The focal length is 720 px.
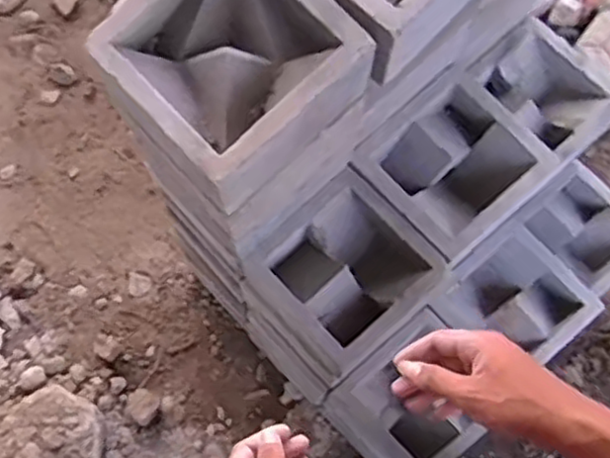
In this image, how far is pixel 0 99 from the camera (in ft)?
5.40

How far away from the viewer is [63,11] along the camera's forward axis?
5.540ft

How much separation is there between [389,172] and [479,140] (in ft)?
0.47

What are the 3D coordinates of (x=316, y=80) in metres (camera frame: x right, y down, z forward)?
(0.007, -0.133, 0.690)

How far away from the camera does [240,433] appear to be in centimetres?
145.6

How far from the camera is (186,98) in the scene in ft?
2.35

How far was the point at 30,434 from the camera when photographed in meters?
1.34

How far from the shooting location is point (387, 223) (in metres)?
0.98

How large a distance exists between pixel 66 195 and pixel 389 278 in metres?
0.88

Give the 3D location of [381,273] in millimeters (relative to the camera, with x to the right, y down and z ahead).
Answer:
(103, 68, 1029)

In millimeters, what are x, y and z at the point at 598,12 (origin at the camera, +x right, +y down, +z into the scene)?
(632, -460, 1719)

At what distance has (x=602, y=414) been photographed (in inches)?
19.76

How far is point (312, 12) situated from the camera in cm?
71.0

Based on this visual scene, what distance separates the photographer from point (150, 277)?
1546mm

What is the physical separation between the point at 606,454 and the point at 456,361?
0.427 feet
